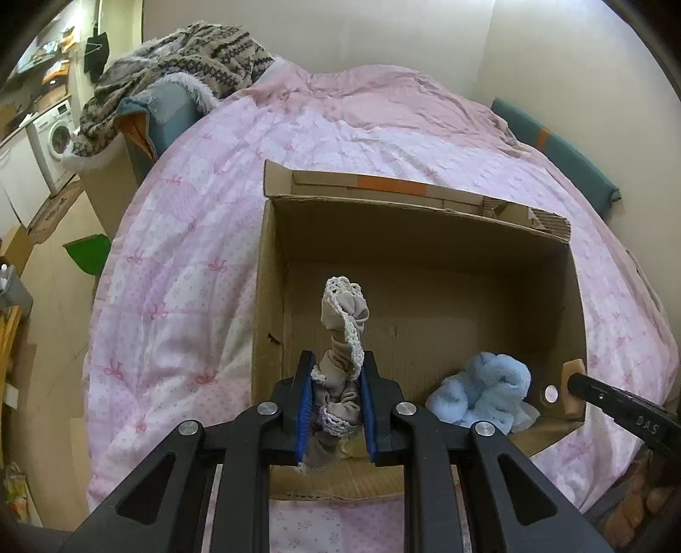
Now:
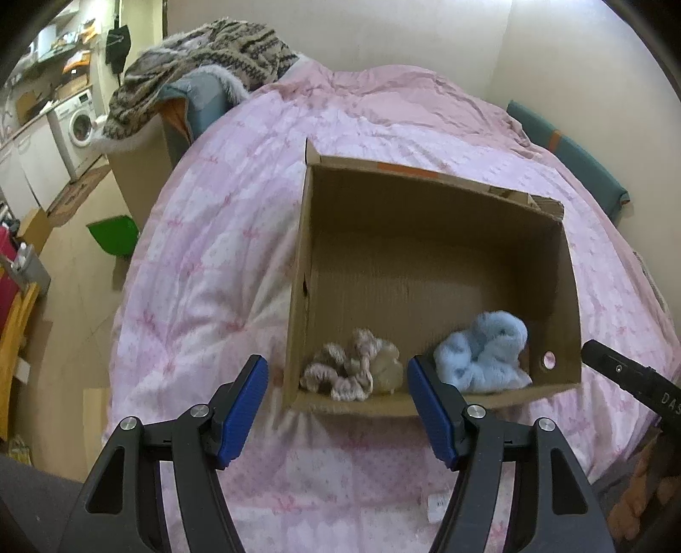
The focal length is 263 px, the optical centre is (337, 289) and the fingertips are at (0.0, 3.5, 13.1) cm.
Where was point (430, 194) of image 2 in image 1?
[415, 221]
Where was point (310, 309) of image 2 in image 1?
[285, 360]
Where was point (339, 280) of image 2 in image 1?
[316, 325]
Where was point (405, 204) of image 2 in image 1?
[389, 235]
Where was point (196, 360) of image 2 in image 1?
[166, 419]
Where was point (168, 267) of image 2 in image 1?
[130, 310]
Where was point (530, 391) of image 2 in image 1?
[534, 433]
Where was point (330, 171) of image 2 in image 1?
[294, 203]
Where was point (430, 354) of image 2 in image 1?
[421, 404]
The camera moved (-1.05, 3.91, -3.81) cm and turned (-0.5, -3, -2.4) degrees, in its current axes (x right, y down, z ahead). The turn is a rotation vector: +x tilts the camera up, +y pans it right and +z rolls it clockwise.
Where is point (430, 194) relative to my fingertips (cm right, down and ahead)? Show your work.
In image 1: (415, 221)
Lens distortion: too large to triangulate
Estimated depth ≈ 21.7 cm
Right of the camera ≈ 8.4 cm
Down from the camera ≈ -8.6 cm
Offset = (right, down, depth) - fingertips = (8.4, -8.6, 21.7) - (0.0, 3.5, 13.1) = (8.4, -12.1, 8.6) cm
Between the fingers? no
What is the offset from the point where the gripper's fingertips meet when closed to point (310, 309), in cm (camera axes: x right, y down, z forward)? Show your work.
In image 1: (285, 360)
Lens distortion: small
With the camera's turn undone = (285, 360) rotated by (0.5, 3, 2.4) degrees = (296, 355)
Disparity in y = 355 - 309 = 46 px
Pixels from centre = 355 - 289 = 66 px
Depth = (focal length × move down - pixels from centre × move ahead) / disparity = (263 × 3.91 - 66 × (-3.81)) / 46 = (1028.33 - (-251.46)) / 46 = 1279.79 / 46 = 27.8 cm
Right of the camera = (x - centre x) × depth / focal length = (310 - 337) × 27.8 / 263 = -2.9 cm
Down from the camera = (y - centre y) × depth / focal length = (309 - 289) × 27.8 / 263 = 2.1 cm
Offset = (right, down, depth) - fingertips = (-2.9, 2.1, 27.8) - (0.0, 3.5, 13.1) = (-2.9, -1.4, 14.7) cm
Between the fingers? no
